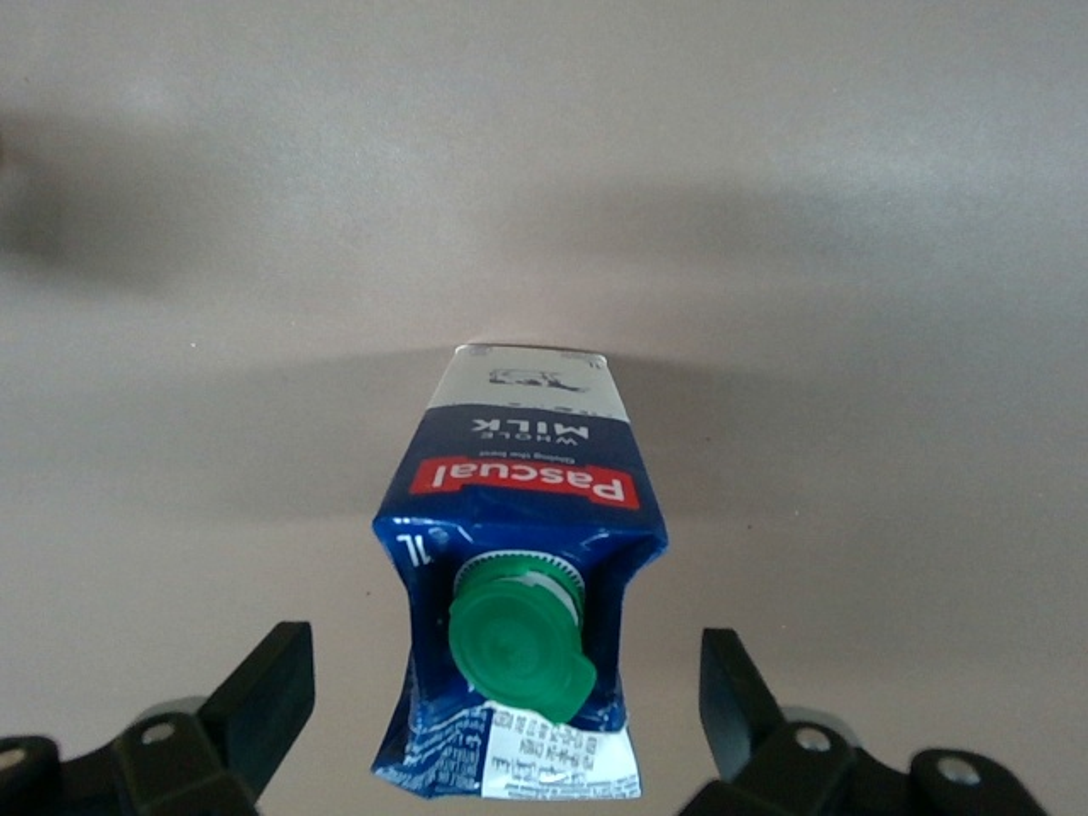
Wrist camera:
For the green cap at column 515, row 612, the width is 3 cm.
